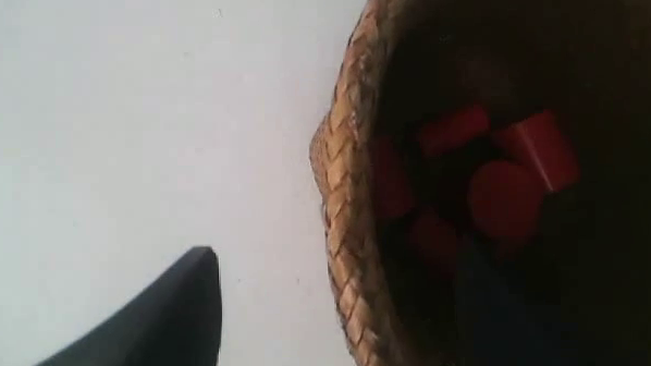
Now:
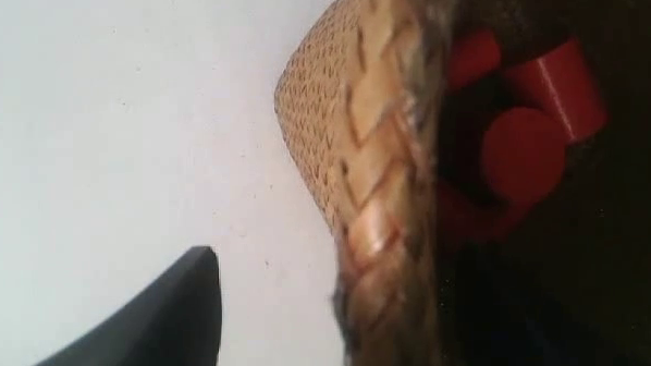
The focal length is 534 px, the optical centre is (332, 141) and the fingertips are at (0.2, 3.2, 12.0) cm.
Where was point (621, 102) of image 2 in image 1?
[591, 160]
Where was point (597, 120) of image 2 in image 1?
[570, 175]
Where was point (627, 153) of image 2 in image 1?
[598, 202]
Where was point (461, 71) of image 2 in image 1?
[457, 135]
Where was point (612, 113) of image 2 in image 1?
[583, 171]
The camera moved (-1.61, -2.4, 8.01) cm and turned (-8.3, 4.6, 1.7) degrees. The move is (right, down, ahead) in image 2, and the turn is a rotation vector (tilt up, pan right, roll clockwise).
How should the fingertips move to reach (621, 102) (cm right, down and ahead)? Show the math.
Same point in image 1: (591, 160)
Lens distortion: small
Without the rotation = (591, 160) rotated by (8.3, -4.6, -1.7) degrees = (541, 76)
Shift in x = 541 - 621 = -80 px
Pixels from centre = 541 - 332 = 209 px
Depth = (focal length * move right - pixels from centre * move ahead) / shift = (534 * (-1.61) - 209 * 8.01) / (-80) = (-859.74 - 1674.09) / (-80) = -2533.83 / (-80) = 31.7 cm
Right of the camera: about 17.0 cm
Down from the camera: about -2.3 cm
Offset = (right, down, depth) - fingertips = (17.0, -2.3, 31.7) - (0.2, 3.2, 12.0) = (16.8, -5.5, 19.7) cm
Would closing now pinch that exact spot? no
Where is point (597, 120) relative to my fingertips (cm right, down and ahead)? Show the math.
Same point in image 1: (570, 175)
Lens distortion: small
Without the rotation = (570, 175) rotated by (8.3, -4.6, -1.7) degrees = (520, 91)
Shift in x = 520 - 597 = -77 px
Pixels from centre = 520 - 332 = 188 px
Depth = (focal length * move right - pixels from centre * move ahead) / shift = (534 * (-1.61) - 188 * 8.01) / (-77) = (-859.74 - 1505.88) / (-77) = -2365.62 / (-77) = 30.7 cm
Right of the camera: about 15.1 cm
Down from the camera: about -1.2 cm
Offset = (right, down, depth) - fingertips = (15.1, -1.2, 30.7) - (0.2, 3.2, 12.0) = (14.9, -4.4, 18.7) cm
Would closing now pinch that exact spot? no
